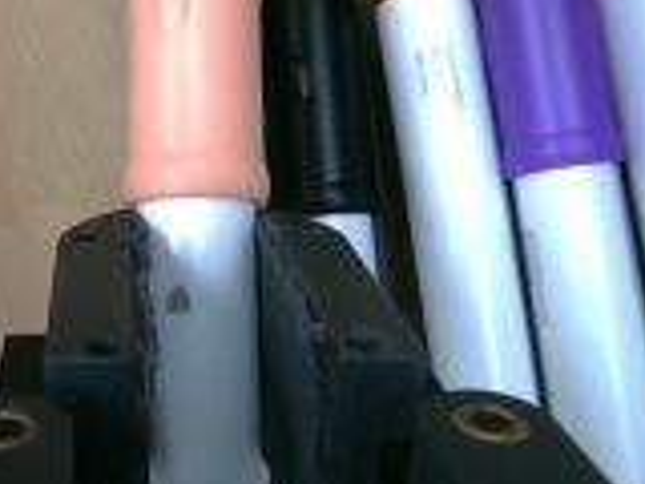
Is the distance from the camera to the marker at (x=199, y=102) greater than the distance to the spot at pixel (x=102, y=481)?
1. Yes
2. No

1

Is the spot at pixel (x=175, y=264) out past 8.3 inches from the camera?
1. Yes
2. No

2

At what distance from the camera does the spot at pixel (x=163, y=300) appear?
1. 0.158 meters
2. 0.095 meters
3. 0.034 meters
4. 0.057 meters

2

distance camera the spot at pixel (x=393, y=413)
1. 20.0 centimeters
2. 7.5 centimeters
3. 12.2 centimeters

2

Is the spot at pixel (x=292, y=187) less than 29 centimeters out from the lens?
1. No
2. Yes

2

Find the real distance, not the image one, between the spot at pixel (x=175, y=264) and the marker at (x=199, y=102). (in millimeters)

18 millimeters

